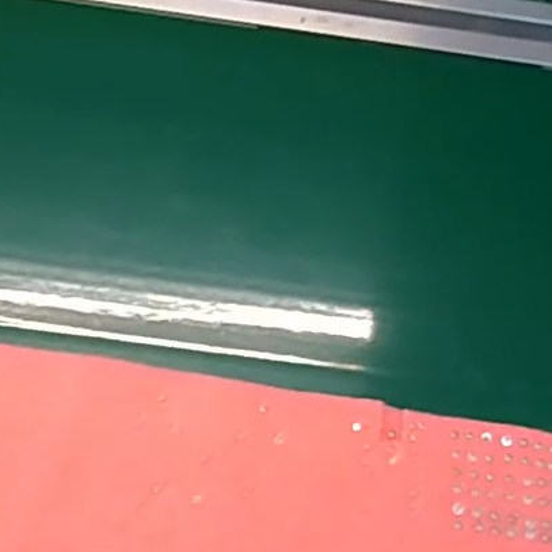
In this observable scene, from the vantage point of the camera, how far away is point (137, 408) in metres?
0.402

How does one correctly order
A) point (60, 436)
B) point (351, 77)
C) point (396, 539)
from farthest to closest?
point (351, 77)
point (60, 436)
point (396, 539)

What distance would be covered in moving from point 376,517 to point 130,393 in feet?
0.473

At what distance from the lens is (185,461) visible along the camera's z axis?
1.254 ft

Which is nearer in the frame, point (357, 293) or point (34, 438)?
point (34, 438)

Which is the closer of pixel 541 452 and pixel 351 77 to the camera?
pixel 541 452

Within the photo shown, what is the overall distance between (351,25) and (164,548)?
51.0cm

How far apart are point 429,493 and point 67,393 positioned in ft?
0.633

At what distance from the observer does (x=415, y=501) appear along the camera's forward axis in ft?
1.204

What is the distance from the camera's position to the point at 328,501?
0.364 meters

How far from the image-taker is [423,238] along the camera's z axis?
3.087 ft

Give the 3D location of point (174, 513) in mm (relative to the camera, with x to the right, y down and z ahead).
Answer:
(-48, 114, 364)

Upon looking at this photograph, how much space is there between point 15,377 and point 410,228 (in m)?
0.625

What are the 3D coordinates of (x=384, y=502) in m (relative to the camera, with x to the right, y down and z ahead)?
(0.054, 0.112, 0.365)

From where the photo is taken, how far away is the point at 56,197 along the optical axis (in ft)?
2.949

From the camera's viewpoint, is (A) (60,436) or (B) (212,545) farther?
(A) (60,436)

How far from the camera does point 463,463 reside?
38.1 centimetres

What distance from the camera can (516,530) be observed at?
1.165 feet

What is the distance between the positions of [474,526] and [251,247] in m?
0.664

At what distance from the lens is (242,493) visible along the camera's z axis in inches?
14.50

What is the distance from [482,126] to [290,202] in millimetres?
262

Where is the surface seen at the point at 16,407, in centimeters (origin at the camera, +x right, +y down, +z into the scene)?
(-12.8, 6.7, 39.5)

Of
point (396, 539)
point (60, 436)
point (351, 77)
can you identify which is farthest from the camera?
point (351, 77)
